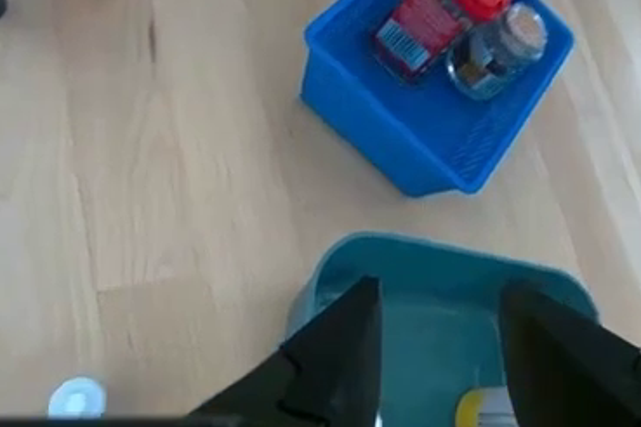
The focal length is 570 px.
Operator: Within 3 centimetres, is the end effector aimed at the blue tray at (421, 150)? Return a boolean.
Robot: True
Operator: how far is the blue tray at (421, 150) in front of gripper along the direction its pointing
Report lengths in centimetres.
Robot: 16.8 centimetres more.
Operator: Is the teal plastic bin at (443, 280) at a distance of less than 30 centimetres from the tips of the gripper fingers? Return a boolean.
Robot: True
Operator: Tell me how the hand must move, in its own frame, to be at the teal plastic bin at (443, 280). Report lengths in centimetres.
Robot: It's 1.5 centimetres to the right, 7.8 centimetres down and 16.1 centimetres forward in the gripper's frame.
